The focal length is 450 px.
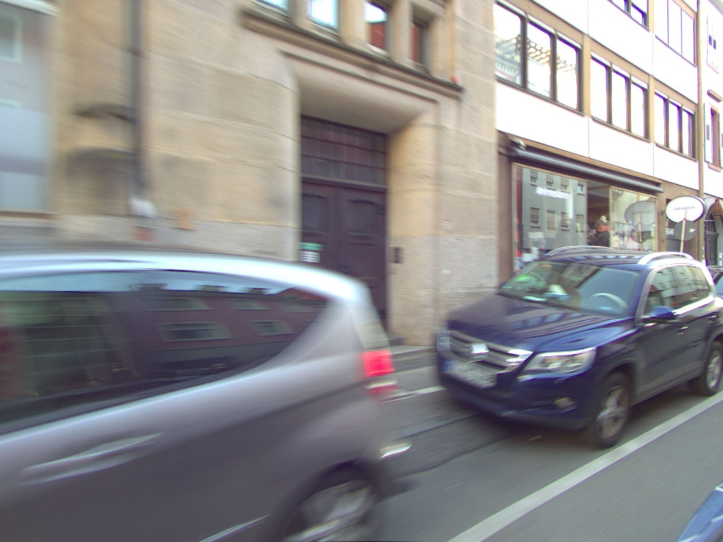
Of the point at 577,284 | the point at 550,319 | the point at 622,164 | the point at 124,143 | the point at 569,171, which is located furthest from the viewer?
the point at 622,164

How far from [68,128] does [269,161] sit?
6.87 ft

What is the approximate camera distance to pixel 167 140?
15.6 ft

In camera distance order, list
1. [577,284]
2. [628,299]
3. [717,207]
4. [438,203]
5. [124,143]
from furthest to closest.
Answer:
[717,207] → [438,203] → [577,284] → [124,143] → [628,299]

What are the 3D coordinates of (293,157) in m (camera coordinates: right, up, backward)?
(-0.87, 1.39, -5.72)

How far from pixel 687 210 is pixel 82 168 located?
15.1 metres

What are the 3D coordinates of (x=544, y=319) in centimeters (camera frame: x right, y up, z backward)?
(167, -42, -405)

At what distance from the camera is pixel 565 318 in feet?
13.2

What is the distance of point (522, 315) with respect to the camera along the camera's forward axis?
4.13 metres

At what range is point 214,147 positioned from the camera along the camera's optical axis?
509cm

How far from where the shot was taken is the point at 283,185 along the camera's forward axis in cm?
559

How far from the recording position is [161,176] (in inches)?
185

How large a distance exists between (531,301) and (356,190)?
360cm

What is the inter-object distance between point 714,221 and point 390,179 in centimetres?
1716

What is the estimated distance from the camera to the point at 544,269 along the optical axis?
509cm

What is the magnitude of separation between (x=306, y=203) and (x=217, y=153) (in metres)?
1.82

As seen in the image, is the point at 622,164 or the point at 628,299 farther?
the point at 622,164

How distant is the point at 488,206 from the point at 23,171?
6590 millimetres

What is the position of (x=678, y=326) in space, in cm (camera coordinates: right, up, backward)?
(320, -54, -447)

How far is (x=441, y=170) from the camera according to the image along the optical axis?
718 centimetres

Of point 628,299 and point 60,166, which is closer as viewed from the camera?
point 628,299

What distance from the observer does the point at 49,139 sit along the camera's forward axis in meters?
4.93

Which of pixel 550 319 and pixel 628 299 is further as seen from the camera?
pixel 628 299
